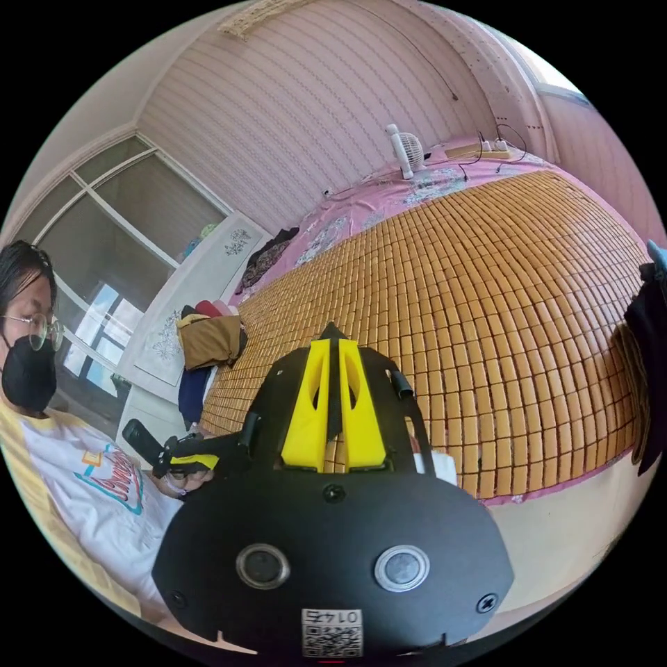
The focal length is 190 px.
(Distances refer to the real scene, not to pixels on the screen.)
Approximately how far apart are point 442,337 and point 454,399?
109 millimetres

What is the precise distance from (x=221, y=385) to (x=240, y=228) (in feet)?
5.03

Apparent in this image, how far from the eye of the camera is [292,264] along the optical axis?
3.158 ft

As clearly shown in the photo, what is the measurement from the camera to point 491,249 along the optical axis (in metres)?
0.31

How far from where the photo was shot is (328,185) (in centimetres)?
131.6

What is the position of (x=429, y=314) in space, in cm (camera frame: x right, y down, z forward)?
(17.8, -4.8, 34.2)

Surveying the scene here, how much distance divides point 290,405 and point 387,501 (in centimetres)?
5.0

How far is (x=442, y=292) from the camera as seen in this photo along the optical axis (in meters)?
0.34

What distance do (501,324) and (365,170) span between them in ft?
5.17

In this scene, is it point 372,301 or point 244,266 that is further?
point 244,266

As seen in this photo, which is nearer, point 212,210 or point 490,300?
point 490,300

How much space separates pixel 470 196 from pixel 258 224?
1.90 m

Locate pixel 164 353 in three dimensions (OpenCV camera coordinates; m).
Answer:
(-1.093, 0.090, 0.969)

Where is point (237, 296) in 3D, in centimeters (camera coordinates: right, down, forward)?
(-74.2, -33.1, 136.0)

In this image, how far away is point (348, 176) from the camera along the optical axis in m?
1.23

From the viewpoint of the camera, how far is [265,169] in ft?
3.98

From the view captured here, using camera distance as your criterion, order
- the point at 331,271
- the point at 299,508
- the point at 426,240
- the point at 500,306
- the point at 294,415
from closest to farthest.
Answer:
the point at 299,508
the point at 294,415
the point at 500,306
the point at 426,240
the point at 331,271

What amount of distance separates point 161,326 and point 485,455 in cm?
160.2

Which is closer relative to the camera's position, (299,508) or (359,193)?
(299,508)

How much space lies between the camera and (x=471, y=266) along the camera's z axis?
0.33m

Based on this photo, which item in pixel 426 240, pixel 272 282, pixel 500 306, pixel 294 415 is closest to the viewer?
pixel 294 415

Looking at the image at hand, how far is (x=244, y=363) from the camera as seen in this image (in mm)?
696

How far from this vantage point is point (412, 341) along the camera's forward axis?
339 millimetres
